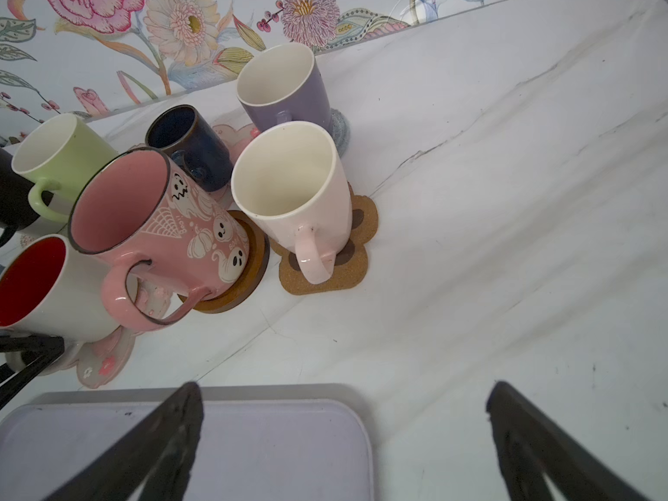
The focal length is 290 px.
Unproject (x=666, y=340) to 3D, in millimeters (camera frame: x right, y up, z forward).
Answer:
(226, -57, 195)

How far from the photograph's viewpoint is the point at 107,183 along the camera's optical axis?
9.41 inches

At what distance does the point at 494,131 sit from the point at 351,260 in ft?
0.651

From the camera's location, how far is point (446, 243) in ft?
0.866

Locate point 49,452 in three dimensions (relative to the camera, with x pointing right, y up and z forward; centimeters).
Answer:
(-26.8, -17.7, 29.2)

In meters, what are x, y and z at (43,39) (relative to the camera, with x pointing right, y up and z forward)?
(-0.470, 0.321, 0.463)

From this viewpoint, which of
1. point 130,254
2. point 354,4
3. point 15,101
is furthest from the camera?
point 15,101

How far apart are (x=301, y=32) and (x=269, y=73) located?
0.199 m

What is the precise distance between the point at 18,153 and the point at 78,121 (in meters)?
0.077

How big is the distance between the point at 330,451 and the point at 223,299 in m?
0.161

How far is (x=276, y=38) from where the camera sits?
457mm

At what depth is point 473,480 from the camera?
0.199 m

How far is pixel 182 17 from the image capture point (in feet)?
1.418

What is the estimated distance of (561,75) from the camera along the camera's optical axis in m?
0.297

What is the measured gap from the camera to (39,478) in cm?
28.5

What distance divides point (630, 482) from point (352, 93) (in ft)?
1.351

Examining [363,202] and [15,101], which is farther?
[15,101]

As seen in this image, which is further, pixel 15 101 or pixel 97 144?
pixel 15 101

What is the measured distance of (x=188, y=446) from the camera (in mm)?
91

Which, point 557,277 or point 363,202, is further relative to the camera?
point 363,202

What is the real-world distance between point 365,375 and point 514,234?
0.562ft

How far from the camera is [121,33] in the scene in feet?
1.490

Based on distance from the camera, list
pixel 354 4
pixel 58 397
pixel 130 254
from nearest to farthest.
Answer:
pixel 130 254 → pixel 58 397 → pixel 354 4
